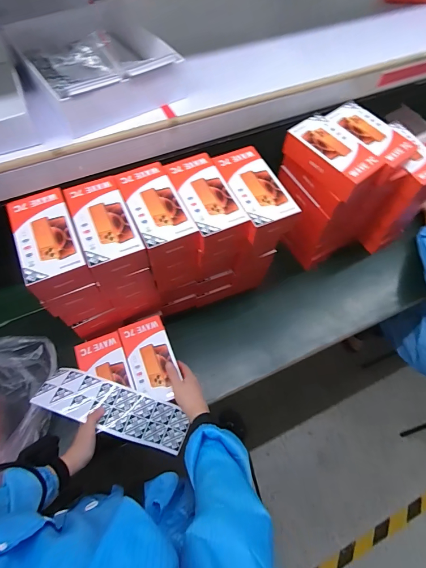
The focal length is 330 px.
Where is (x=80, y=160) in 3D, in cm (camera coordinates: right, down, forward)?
(-23.0, -21.4, 58.0)

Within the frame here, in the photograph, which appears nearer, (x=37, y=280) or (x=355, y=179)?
(x=37, y=280)

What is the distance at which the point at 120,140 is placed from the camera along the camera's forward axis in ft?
1.909

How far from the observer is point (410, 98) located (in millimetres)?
1394

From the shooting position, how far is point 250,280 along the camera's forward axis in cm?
84.2

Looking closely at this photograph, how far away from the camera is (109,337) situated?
69.9 centimetres

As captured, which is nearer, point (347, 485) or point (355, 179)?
point (355, 179)

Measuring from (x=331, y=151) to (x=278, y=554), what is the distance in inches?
52.94

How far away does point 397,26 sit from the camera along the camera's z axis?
0.815m

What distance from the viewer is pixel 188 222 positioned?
22.46 inches

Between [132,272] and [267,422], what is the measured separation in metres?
1.102

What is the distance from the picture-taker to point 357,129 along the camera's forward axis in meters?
0.699

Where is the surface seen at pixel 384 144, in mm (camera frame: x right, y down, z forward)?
(349, -285, 681)

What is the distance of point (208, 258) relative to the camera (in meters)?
0.656

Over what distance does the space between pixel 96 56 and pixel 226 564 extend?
718 mm

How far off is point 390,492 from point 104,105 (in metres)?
1.610

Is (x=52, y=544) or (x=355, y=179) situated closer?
(x=52, y=544)

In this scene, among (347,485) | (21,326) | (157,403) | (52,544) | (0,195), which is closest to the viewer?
(52,544)

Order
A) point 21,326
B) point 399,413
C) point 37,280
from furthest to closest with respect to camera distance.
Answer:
point 399,413
point 21,326
point 37,280

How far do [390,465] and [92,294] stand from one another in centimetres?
143.9

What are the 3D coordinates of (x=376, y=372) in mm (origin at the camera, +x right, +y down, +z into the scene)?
(761, 411, 1549)

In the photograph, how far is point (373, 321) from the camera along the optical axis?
2.775 ft

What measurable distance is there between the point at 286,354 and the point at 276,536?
2.882 feet
